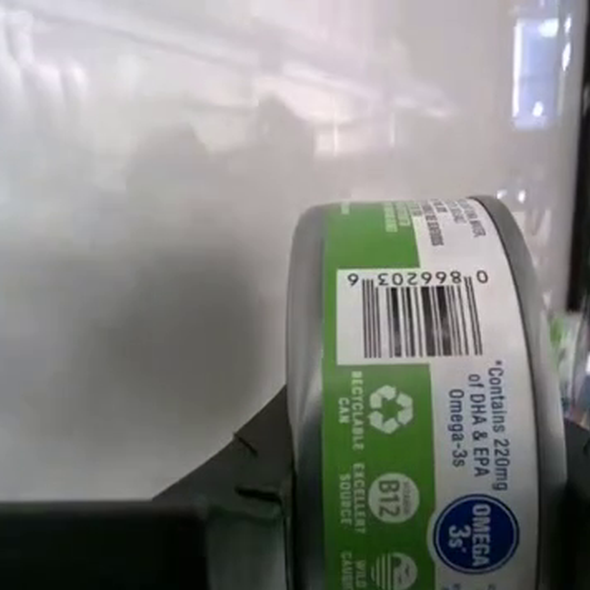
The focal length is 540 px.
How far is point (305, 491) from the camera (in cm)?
6.3
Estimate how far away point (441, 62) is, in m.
0.204
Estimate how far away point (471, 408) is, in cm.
6.4
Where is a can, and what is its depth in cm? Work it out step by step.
Position in the image: (415, 398)
Endpoints: (289, 406), (559, 394)
Size in the image = √((559 − 289)² + (406 − 394)²) = 270 px
Physical size ≈ 3.3 cm
Depth = focal length × physical size / size in the image = 540 × 3.3 / 270 = 6.6 cm
